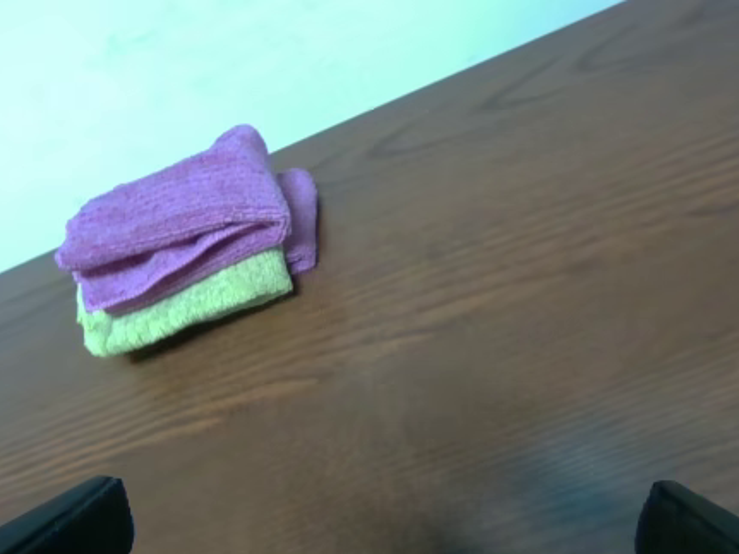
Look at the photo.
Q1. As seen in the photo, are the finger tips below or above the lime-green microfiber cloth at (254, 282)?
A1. below

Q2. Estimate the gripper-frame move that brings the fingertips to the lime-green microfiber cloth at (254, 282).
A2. left 0.084 meters, down 0.077 meters, forward 0.276 meters

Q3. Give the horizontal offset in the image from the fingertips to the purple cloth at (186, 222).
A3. left 0.123 meters

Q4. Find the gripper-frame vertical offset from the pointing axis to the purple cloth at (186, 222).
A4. down 0.034 meters

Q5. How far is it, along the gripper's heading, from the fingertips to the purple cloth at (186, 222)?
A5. around 0.273 meters

